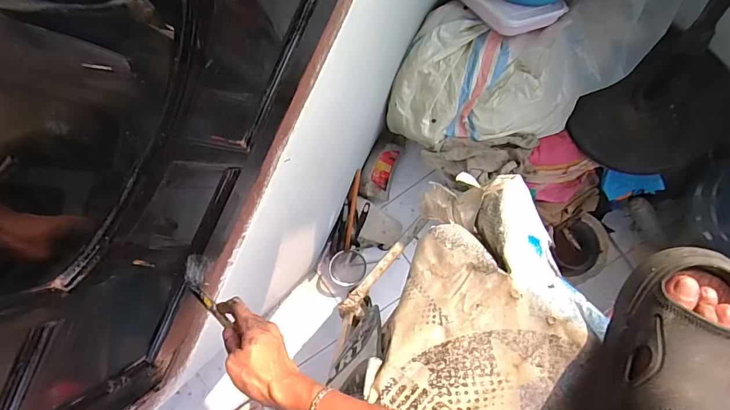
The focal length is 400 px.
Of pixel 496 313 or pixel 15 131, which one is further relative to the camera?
pixel 15 131

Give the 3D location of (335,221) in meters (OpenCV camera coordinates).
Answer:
(-0.100, 0.056, 1.377)

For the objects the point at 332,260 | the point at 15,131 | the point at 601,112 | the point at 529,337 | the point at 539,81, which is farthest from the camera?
the point at 332,260

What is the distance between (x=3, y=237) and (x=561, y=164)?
1195 mm

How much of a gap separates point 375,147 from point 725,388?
41.91 inches

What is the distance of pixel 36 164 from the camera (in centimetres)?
55.8

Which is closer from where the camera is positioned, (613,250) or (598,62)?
(598,62)

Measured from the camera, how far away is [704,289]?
37.1 centimetres

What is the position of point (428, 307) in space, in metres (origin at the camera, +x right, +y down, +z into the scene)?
(0.074, 0.119, 0.471)

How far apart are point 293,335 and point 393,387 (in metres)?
1.158

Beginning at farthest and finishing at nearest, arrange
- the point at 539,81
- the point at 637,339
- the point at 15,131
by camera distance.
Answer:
the point at 539,81, the point at 15,131, the point at 637,339

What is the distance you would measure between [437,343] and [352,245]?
3.314 feet

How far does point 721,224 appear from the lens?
105.8 centimetres

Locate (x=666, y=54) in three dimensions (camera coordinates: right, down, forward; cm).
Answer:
(74.0, -37.1, 99.0)

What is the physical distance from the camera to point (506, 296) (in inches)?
16.84

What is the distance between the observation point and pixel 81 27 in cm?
56.9

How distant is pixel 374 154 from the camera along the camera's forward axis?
1.321m

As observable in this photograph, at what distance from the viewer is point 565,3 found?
0.942m

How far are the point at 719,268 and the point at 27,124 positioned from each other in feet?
2.649

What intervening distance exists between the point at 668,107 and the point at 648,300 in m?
0.898

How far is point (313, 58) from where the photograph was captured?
0.563 m

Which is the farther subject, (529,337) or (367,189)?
(367,189)

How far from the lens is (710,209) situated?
1.073 m
